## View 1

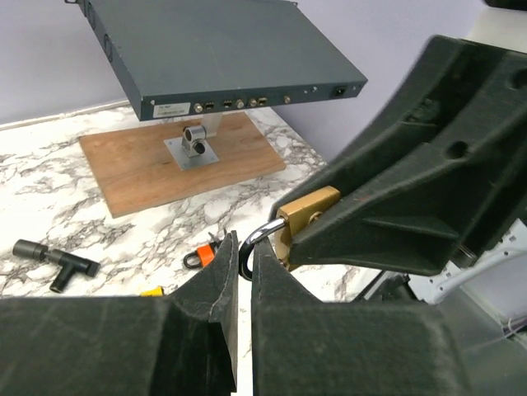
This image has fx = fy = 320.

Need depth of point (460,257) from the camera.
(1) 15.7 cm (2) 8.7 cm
1
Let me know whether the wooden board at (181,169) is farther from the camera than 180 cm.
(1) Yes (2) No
2
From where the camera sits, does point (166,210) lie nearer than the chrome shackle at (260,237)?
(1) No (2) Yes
1
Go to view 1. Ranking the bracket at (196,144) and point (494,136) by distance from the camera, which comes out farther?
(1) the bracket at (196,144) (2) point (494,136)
1
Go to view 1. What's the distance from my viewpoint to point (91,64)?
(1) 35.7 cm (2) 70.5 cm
2
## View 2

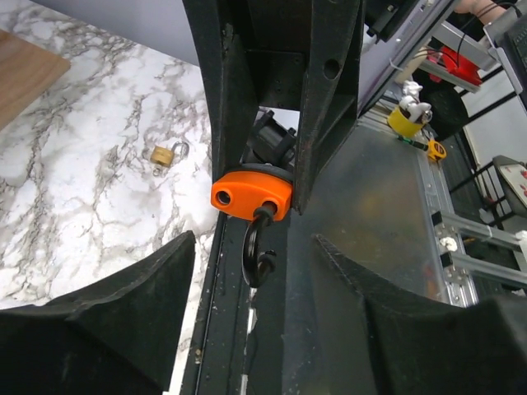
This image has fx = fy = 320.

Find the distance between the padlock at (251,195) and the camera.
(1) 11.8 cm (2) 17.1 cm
2
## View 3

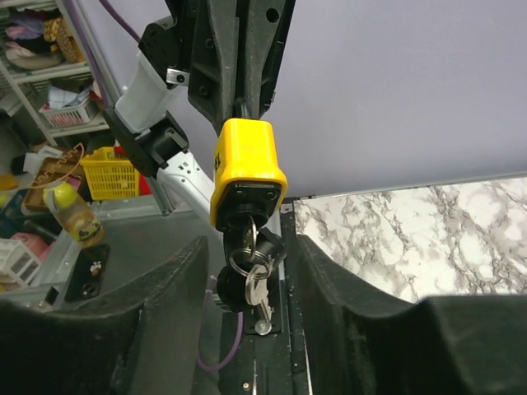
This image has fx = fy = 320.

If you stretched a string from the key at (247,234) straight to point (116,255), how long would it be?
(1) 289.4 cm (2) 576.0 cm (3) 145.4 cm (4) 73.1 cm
4
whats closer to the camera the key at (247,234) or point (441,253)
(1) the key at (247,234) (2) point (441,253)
1
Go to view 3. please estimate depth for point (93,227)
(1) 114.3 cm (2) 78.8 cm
2
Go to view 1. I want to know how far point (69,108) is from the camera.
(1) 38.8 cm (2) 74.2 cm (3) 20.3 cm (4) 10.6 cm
2
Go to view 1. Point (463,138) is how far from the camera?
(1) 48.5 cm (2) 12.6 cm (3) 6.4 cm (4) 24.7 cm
2
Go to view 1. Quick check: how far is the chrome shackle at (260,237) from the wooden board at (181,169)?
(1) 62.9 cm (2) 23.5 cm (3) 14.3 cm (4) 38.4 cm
1
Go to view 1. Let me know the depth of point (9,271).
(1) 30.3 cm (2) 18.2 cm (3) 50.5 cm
3
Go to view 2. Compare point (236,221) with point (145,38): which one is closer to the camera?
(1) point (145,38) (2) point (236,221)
2
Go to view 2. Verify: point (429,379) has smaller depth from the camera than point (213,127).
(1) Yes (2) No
1
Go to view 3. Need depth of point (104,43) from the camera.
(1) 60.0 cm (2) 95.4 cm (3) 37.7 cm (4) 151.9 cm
1
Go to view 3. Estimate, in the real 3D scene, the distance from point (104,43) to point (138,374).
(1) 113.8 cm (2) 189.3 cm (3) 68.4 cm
3
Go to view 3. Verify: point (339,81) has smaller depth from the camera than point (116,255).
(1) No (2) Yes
2
